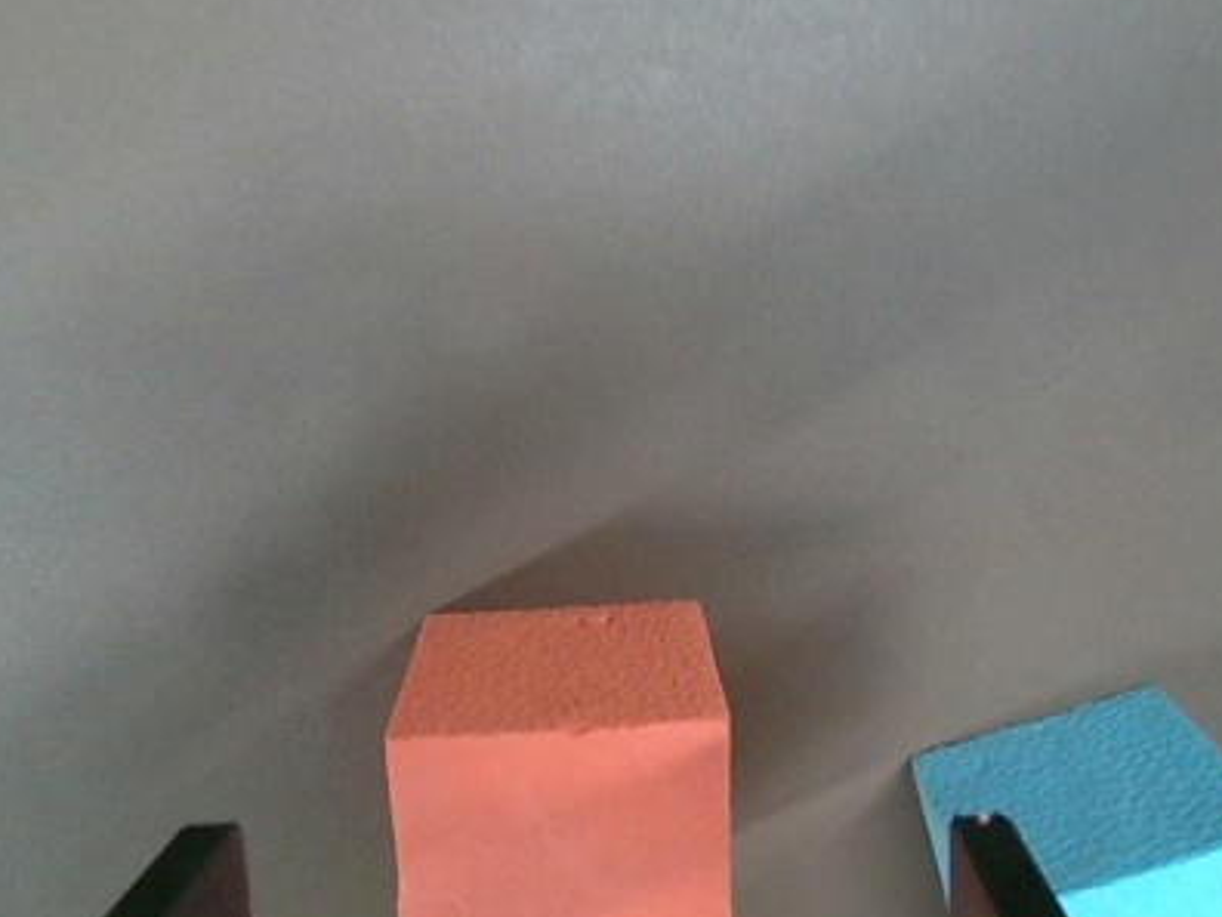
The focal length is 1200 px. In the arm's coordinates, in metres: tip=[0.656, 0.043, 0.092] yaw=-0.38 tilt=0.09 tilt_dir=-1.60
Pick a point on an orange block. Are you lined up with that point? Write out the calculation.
Orange block: at (566, 829)
Where the gripper would land: (607, 679)
Gap right in the picture ≈ -0.008 m
Gap up in the picture ≈ -0.021 m
Picture right, in the arm's axes = (cos(yaw), sin(yaw)) = (cos(-0.38), sin(-0.38)) = (0.929, -0.371)
Picture up, in the arm's axes = (-sin(yaw), cos(yaw)) = (0.371, 0.929)
Move = gap right × picture right + gap up × picture up = -0.008 × (0.929, -0.371) + (-0.021) × (0.371, 0.929) = (-0.015, -0.017) m
Goal = tip + move = (0.656, 0.043) + (-0.015, -0.017) = (0.641, 0.026) m
Length of the move = √((-0.015)² + (-0.017)²) = 0.023 m
Lined up (within 0.02 m)? 0.023 ≥ 0.02, so no
